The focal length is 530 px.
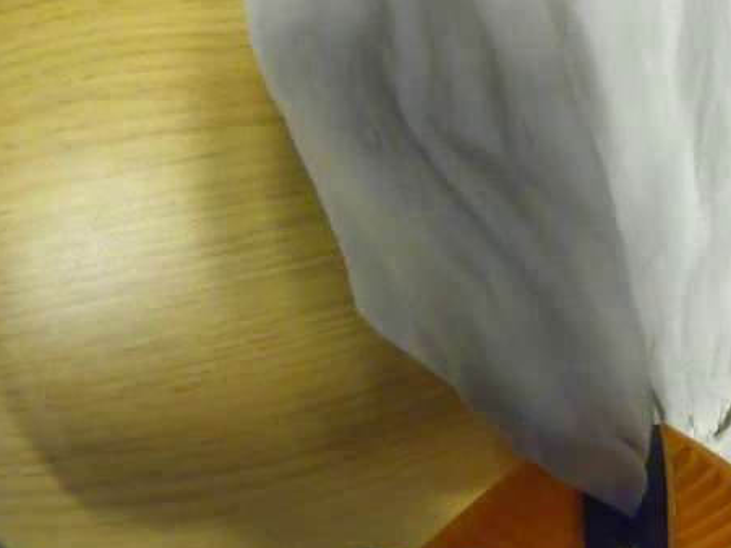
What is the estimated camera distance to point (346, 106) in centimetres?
11.3

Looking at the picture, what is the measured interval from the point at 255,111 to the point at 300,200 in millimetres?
26

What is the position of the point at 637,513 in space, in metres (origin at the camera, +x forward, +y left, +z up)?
(0.093, -0.051, -0.062)

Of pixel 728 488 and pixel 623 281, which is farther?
pixel 623 281

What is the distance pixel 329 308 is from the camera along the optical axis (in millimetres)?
131

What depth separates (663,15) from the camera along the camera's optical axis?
12.0cm

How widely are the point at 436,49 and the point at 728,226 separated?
0.11 meters

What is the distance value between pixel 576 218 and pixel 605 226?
0.037ft

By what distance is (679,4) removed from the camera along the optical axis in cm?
12.1

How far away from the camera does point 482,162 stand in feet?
0.38

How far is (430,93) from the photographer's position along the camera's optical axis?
111mm

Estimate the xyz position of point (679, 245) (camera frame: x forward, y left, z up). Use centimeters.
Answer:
(13.3, -9.2, 0.8)

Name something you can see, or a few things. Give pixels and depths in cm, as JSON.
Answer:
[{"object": "cloth", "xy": [551, 29], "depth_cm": 11.1}]

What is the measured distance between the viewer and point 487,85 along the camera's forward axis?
0.362ft

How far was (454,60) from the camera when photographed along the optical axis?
0.11 m

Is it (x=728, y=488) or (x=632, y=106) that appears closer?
(x=728, y=488)

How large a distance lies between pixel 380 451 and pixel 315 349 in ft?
0.12
